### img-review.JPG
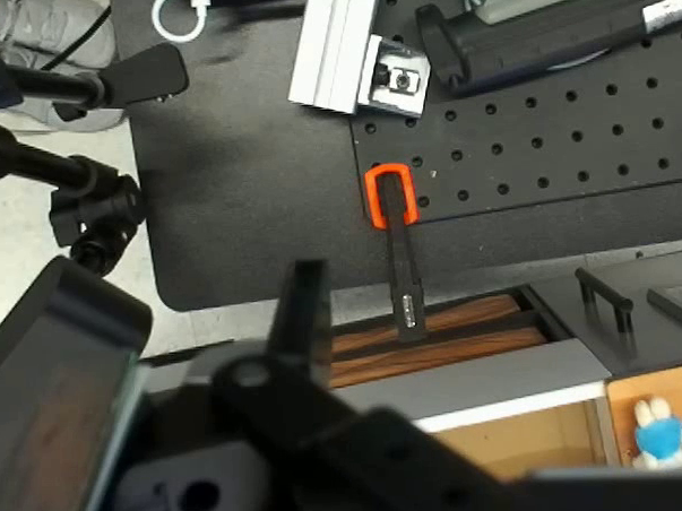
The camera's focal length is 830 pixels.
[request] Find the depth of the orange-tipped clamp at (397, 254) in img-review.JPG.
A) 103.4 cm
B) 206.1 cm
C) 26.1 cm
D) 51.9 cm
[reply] D
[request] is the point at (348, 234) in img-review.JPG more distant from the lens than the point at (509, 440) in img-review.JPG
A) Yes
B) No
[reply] B
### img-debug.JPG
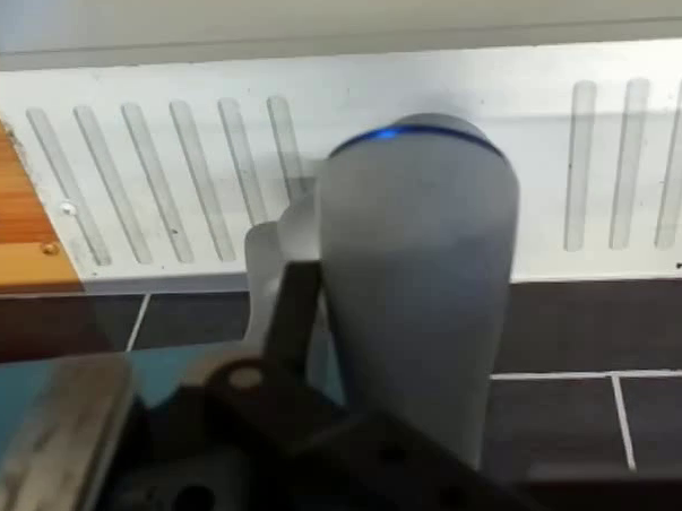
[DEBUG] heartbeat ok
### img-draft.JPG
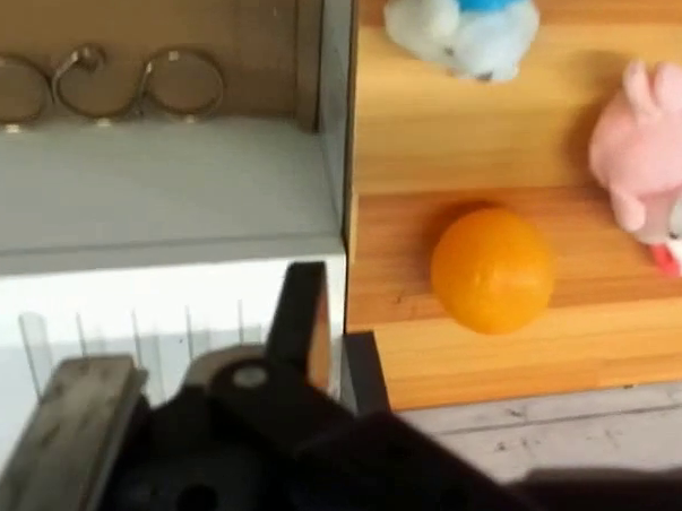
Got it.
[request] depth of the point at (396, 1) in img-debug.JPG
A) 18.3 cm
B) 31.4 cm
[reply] B
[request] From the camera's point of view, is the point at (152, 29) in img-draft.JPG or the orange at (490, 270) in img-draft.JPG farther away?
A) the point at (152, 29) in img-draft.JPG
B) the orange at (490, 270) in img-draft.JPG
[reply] A
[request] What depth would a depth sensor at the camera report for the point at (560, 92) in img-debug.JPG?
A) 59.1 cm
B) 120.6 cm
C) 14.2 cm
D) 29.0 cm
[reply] D
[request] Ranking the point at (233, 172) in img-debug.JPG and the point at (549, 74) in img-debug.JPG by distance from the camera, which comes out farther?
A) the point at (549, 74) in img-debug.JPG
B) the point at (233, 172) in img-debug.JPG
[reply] B
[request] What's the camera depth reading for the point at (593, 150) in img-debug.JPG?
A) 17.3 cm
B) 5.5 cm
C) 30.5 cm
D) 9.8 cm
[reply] C
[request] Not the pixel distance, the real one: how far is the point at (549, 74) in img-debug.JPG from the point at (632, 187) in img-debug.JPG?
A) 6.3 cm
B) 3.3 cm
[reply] A
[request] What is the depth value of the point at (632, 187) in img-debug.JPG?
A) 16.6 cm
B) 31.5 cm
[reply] B
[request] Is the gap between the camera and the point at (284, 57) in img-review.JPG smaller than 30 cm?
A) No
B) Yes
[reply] A
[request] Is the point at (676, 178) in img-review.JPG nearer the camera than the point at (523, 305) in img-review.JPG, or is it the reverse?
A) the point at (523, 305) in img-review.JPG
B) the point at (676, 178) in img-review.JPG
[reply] B
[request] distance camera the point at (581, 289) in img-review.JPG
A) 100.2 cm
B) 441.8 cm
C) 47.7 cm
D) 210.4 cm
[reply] A
